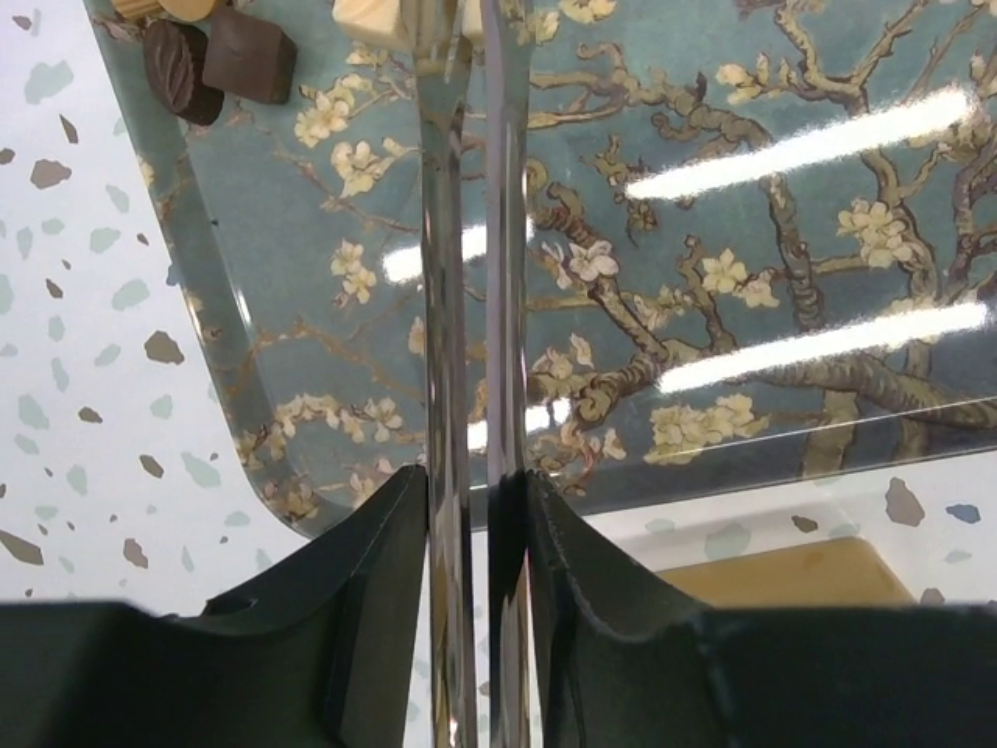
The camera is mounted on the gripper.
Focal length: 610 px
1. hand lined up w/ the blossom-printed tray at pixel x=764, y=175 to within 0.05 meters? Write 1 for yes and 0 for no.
0
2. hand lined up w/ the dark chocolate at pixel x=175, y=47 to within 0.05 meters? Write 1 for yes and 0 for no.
0
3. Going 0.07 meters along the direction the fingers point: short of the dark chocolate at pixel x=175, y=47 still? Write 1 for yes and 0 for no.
1
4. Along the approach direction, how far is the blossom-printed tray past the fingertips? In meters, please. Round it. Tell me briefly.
Still 0.11 meters.
